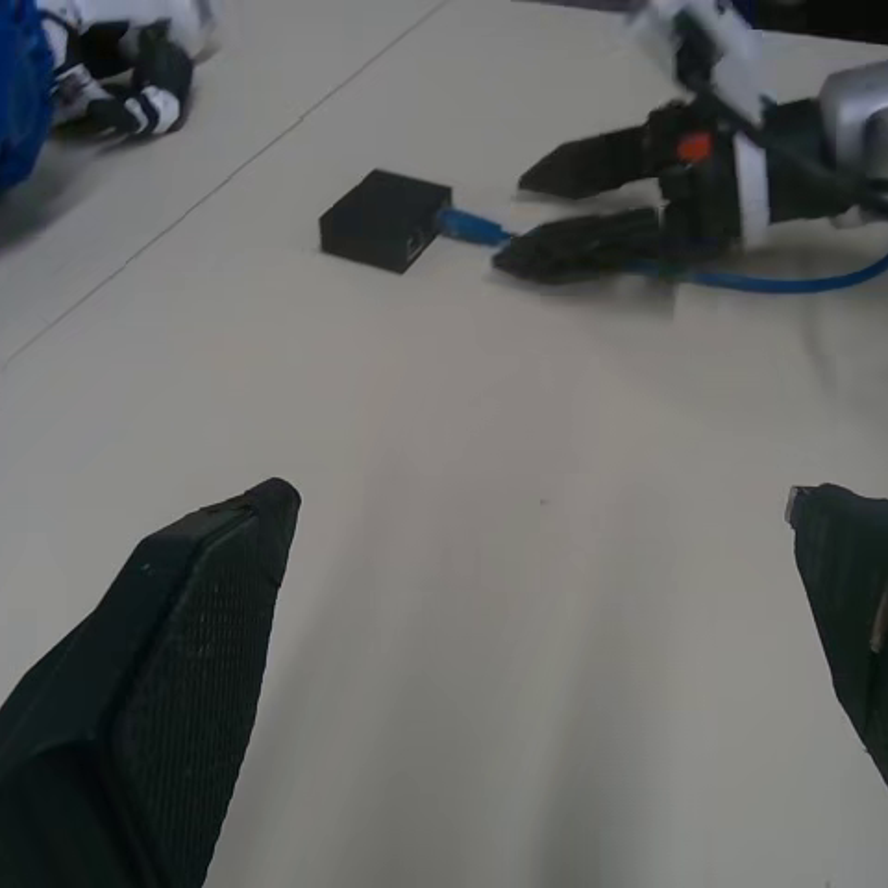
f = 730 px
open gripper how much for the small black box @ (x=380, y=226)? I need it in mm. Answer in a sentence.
To grasp the small black box @ (x=380, y=226), the gripper must open about 50 millimetres.
